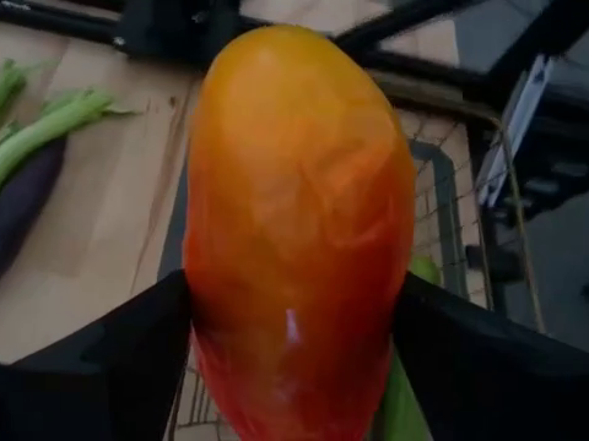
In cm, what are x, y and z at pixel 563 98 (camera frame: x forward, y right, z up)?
(53.6, 34.1, 15.6)

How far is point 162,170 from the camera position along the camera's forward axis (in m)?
0.383

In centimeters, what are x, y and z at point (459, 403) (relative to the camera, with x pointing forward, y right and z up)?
(7.8, 3.1, -3.5)

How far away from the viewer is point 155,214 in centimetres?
36.2

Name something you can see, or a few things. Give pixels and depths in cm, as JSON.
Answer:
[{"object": "orange-yellow pepper", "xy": [300, 208], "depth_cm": 8.0}]

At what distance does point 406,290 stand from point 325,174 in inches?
1.46

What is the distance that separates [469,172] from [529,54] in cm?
12.9

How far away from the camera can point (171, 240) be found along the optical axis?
0.355 meters

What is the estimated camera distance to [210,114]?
8.7cm

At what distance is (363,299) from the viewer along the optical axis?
0.088 meters

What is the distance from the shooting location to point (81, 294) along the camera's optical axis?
316 millimetres

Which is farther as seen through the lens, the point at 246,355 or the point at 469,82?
the point at 469,82

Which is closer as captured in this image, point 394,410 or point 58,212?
point 394,410

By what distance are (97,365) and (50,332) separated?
30.1 cm

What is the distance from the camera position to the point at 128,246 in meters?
0.343

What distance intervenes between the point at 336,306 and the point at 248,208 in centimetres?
2.8

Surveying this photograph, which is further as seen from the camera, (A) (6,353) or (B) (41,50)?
(B) (41,50)

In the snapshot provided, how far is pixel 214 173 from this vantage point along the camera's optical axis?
0.085m
